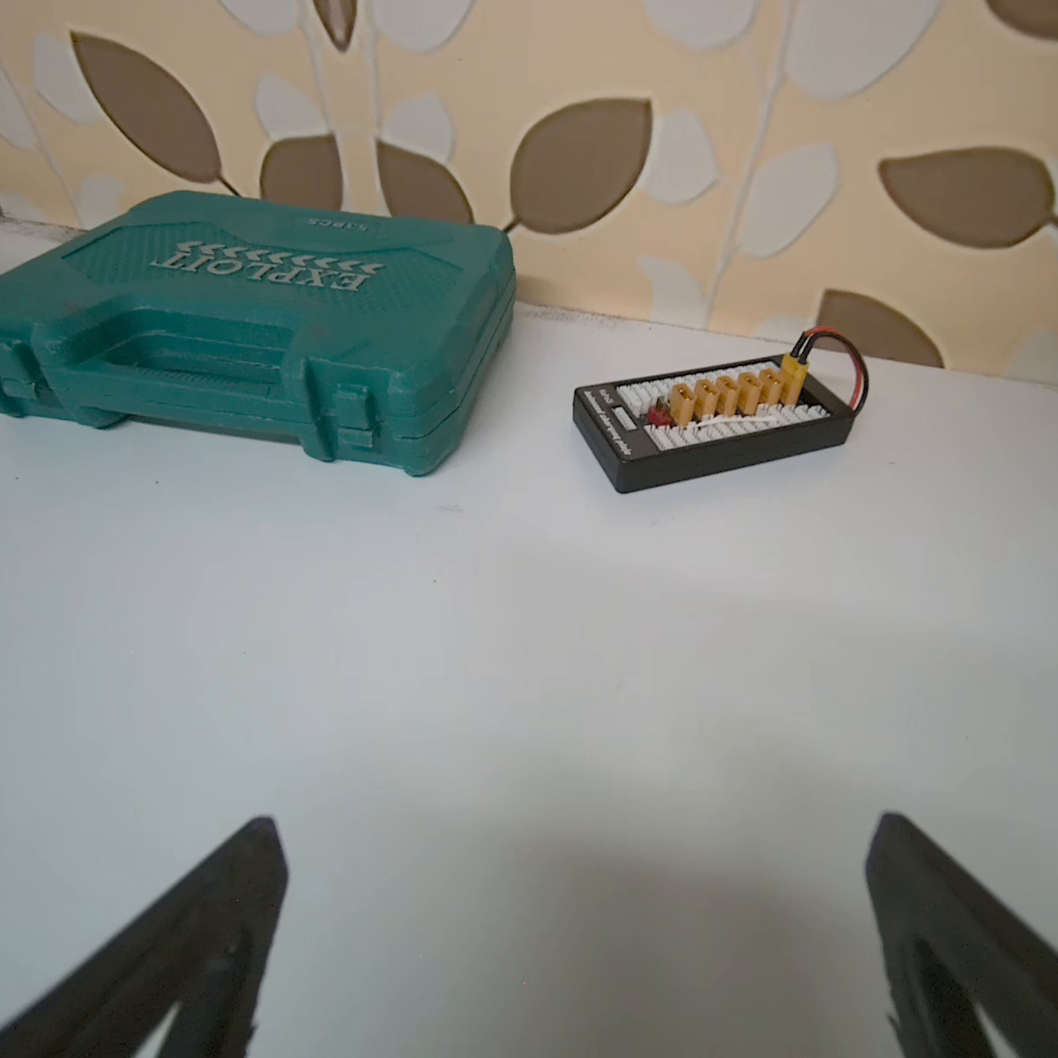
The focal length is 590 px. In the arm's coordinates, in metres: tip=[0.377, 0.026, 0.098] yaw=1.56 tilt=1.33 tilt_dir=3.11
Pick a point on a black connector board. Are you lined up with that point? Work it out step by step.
Black connector board: pixel (712, 416)
Spot straight below the gripper: (547, 1008)
Error right in the picture ≈ 0.079 m
Error up in the picture ≈ 0.233 m
Picture right, in the arm's axes = (cos(yaw), sin(yaw)) = (cos(1.56), sin(1.56)) = (0.011, 1.000)
Picture up, in the arm's axes = (-sin(yaw), cos(yaw)) = (-1.000, 0.011)
Move = error right * picture right + error up * picture up = 0.079 * (0.011, 1.000) + 0.233 * (-1.000, 0.011) = (-0.232, 0.082) m
New position = tip + move = (0.377, 0.026) + (-0.232, 0.082) = (0.145, 0.108) m
Distance to move = sqrt((-0.232)^2 + 0.082^2) = 0.246 m
Lined up (within 0.02 m)? 0.246 >= 0.02, so no
